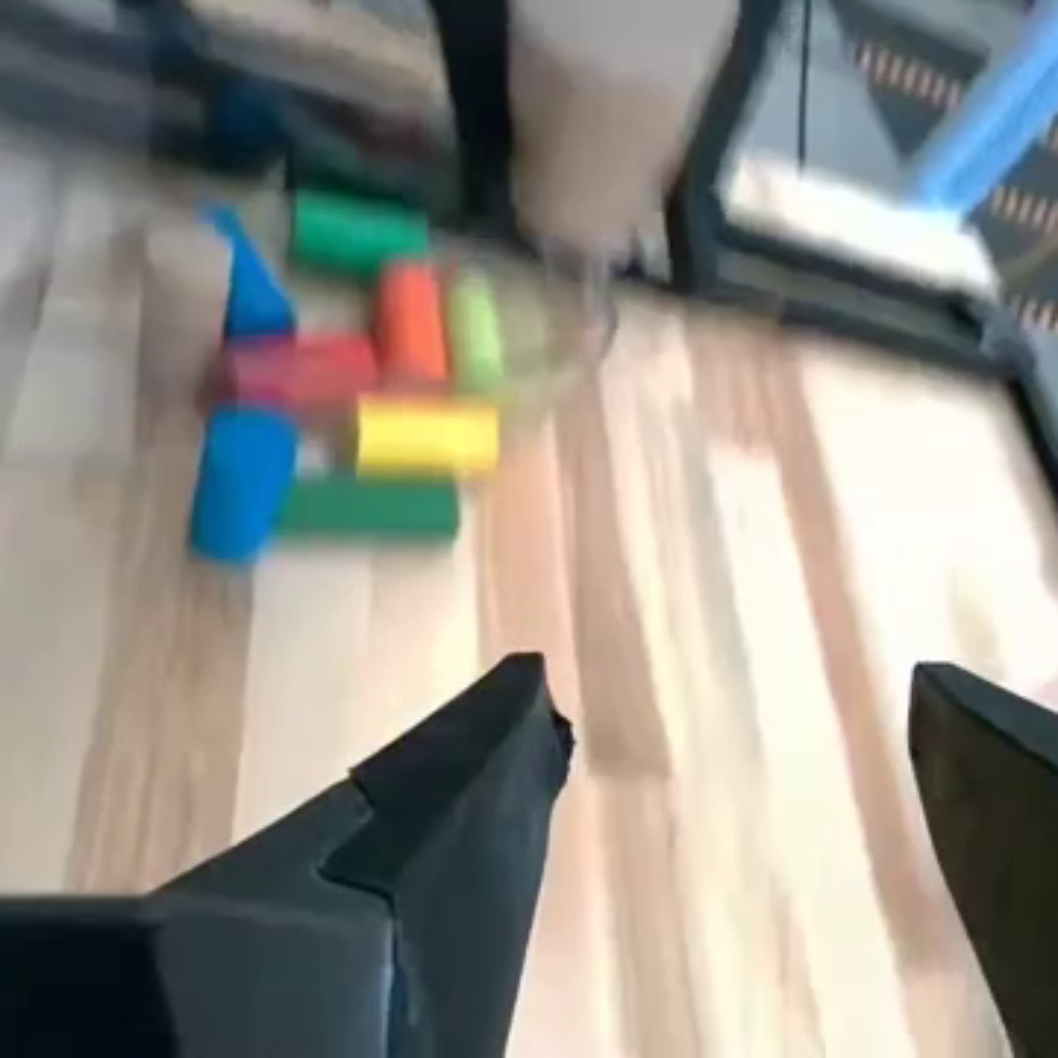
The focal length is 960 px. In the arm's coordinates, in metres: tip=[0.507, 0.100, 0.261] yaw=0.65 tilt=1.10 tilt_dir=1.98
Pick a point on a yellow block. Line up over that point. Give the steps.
Yellow block: pixel (424, 439)
Spot straight below the gripper: below the image
Gap right in the image ≈ -0.016 m
Gap up in the image ≈ 0.229 m
Image right, in the arm's axes = (cos(yaw), sin(yaw)) = (cos(0.65), sin(0.65)) = (0.796, 0.605)
Image up, in the arm's axes = (-sin(yaw), cos(yaw)) = (-0.605, 0.796)
Move = gap right · image right + gap up · image up = -0.016 · (0.796, 0.605) + 0.229 · (-0.605, 0.796) = (-0.151, 0.173) m
Target = tip + move = (0.507, 0.100) + (-0.151, 0.173) = (0.356, 0.273) m
Length of the move = √((-0.151)² + 0.173²) = 0.230 m
Lined up already (within 0.02 m)? 0.230 ≥ 0.02, so no
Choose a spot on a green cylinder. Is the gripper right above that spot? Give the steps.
Green cylinder: pixel (354, 233)
Spot straight below the gripper: below the image
Gap right in the image ≈ -0.068 m
Gap up in the image ≈ 0.333 m
Image right, in the arm's axes = (cos(yaw), sin(yaw)) = (cos(0.65), sin(0.65)) = (0.796, 0.605)
Image up, in the arm's axes = (-sin(yaw), cos(yaw)) = (-0.605, 0.796)
Move = gap right · image right + gap up · image up = -0.068 · (0.796, 0.605) + 0.333 · (-0.605, 0.796) = (-0.256, 0.224) m
Target = tip + move = (0.507, 0.100) + (-0.256, 0.224) = (0.251, 0.324) m
Length of the move = √((-0.256)² + 0.224²) = 0.340 m
Lined up (within 0.02 m)? 0.340 ≥ 0.02, so no
